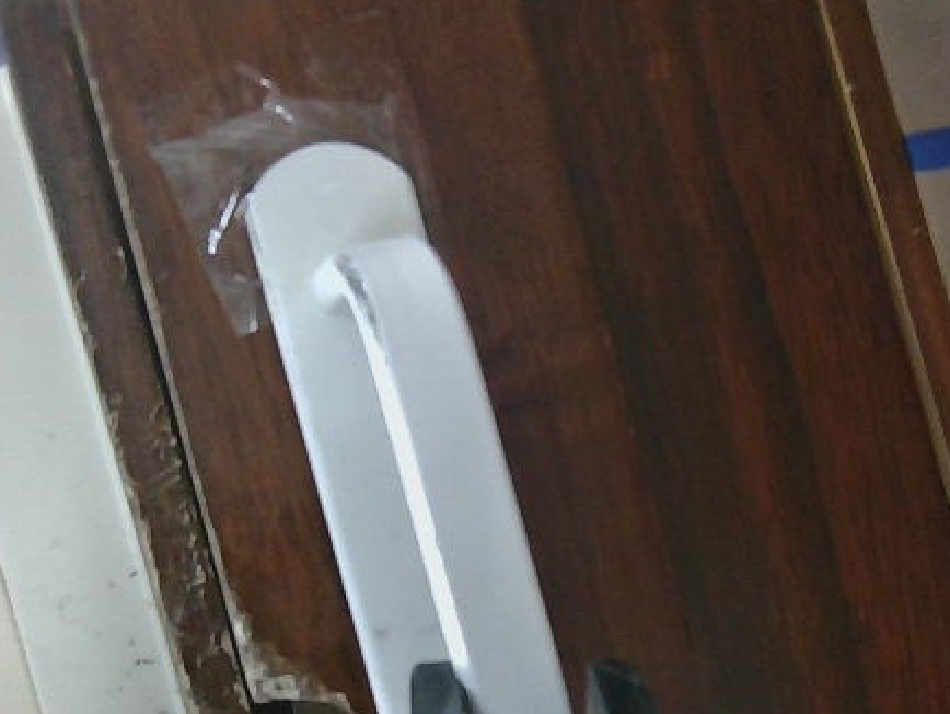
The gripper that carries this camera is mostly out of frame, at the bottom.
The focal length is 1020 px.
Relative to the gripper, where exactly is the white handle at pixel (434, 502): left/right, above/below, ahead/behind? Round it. 0.01 m left, 0.03 m up, 0.01 m back
